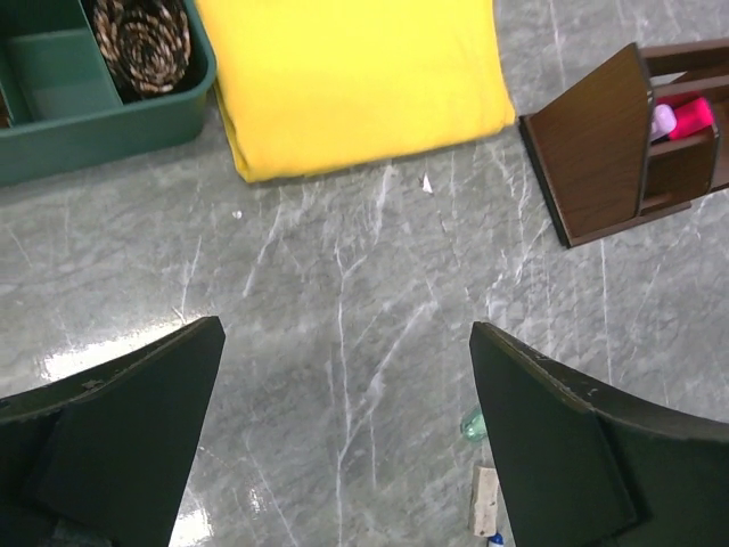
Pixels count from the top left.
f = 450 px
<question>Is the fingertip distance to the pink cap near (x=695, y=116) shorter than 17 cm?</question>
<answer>No.</answer>
